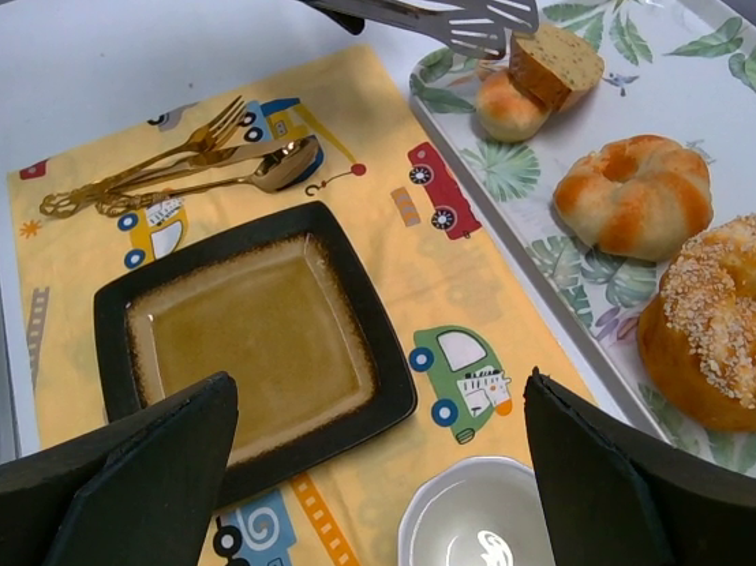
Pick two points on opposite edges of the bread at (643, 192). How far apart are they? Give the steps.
True size ≈ 10.3 cm
Endpoints: (584, 242), (693, 151)
Size in the image = sqrt((693 - 584)^2 + (242 - 151)^2) = 142 px
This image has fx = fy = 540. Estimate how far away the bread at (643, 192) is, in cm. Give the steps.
Distance = focal length * true size / size in the image = 540 * 10.3 / 142 = 39.2 cm
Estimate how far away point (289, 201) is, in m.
0.453
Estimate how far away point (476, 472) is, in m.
0.248
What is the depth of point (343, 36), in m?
0.543
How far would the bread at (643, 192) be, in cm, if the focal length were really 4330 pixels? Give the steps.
Distance = focal length * true size / size in the image = 4330 * 10.3 / 142 = 314.1 cm
